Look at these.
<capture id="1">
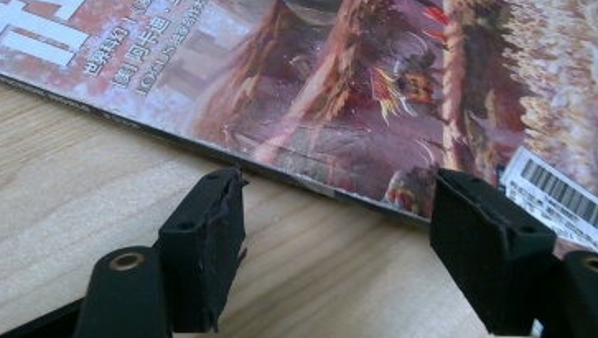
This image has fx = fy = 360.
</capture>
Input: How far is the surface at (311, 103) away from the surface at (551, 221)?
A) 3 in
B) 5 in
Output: A
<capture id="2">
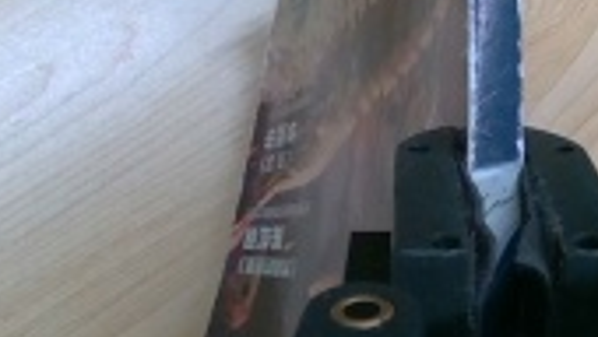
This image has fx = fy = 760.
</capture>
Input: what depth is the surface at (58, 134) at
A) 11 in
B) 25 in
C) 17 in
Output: A
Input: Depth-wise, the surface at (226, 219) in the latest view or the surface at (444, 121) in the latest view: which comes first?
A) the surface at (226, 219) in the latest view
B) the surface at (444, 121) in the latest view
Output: B
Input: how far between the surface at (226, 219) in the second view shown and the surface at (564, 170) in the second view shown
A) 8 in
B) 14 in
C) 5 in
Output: A
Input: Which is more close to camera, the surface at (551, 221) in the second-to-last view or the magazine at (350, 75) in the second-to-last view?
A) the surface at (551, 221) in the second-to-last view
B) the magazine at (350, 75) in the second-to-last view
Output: A
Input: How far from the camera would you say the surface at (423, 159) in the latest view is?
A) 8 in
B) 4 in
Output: B
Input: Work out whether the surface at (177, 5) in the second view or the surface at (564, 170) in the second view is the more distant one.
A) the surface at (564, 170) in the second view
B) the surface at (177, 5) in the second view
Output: B
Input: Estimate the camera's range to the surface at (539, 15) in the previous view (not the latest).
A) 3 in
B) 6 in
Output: B
